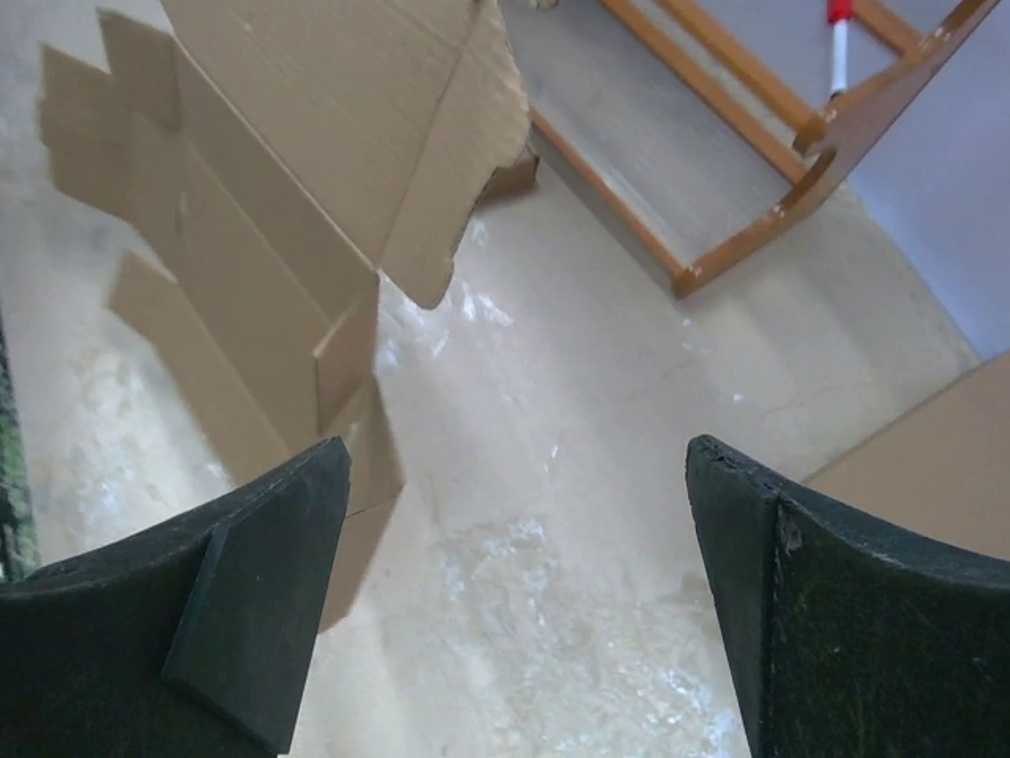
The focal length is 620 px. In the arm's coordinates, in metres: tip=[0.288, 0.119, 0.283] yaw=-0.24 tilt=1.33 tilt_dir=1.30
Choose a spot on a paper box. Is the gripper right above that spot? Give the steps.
Paper box: at (303, 149)
Spot straight below the gripper: (461, 592)
Gap right in the image ~ -0.071 m
Gap up in the image ~ 0.121 m
Image right, in the arm's axes = (cos(yaw), sin(yaw)) = (cos(-0.24), sin(-0.24)) = (0.971, -0.238)
Image up, in the arm's axes = (-sin(yaw), cos(yaw)) = (0.238, 0.971)
Move = gap right * image right + gap up * image up = -0.071 * (0.971, -0.238) + 0.121 * (0.238, 0.971) = (-0.040, 0.134) m
New position = tip + move = (0.288, 0.119) + (-0.040, 0.134) = (0.248, 0.253) m
Length of the move = sqrt((-0.040)**2 + 0.134**2) = 0.140 m
Lined up (within 0.02 m)? 0.140 >= 0.02, so no
